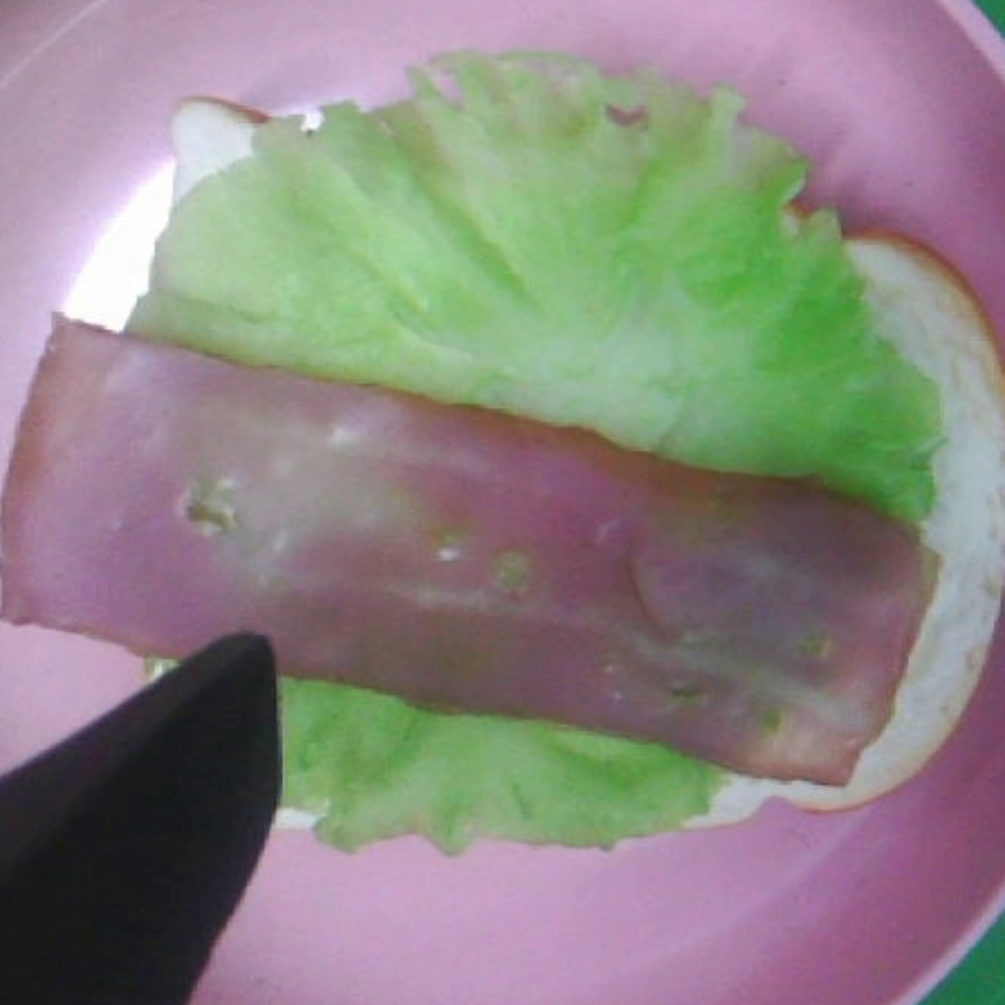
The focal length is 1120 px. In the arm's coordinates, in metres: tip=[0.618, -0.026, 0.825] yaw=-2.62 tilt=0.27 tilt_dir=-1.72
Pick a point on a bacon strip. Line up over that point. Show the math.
Bacon strip: at (449, 557)
Spot straight below the gripper: (616, 615)
Error right in the image ≈ -0.023 m
Error up in the image ≈ 0.008 m
Image right, in the arm's axes = (cos(yaw), sin(yaw)) = (cos(-2.62), sin(-2.62)) = (-0.867, -0.498)
Image up, in the arm's axes = (-sin(yaw), cos(yaw)) = (0.498, -0.867)
Move = error right * image right + error up * image up = -0.023 * (-0.867, -0.498) + 0.008 * (0.498, -0.867) = (0.024, 0.005) m
Target = tip + move = (0.618, -0.026) + (0.024, 0.005) = (0.642, -0.021) m
Distance to move = sqrt(0.024^2 + 0.005^2) = 0.025 m
Lined up before the move (within 0.02 m)? 0.025 >= 0.02, so no
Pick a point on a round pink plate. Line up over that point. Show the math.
Round pink plate: at (858, 52)
Spot straight below the gripper: (616, 615)
Error right in the image ≈ 0.039 m
Error up in the image ≈ 0.080 m
Image right, in the arm's axes = (cos(yaw), sin(yaw)) = (cos(-2.62), sin(-2.62)) = (-0.867, -0.498)
Image up, in the arm's axes = (-sin(yaw), cos(yaw)) = (0.498, -0.867)
Move = error right * image right + error up * image up = 0.039 * (-0.867, -0.498) + 0.080 * (0.498, -0.867) = (0.006, -0.089) m
Target = tip + move = (0.618, -0.026) + (0.006, -0.089) = (0.624, -0.115) m
Distance to move = sqrt(0.006^2 + (-0.089)^2) = 0.089 m
Lined up before the move (within 0.02 m)? 0.089 >= 0.02, so no
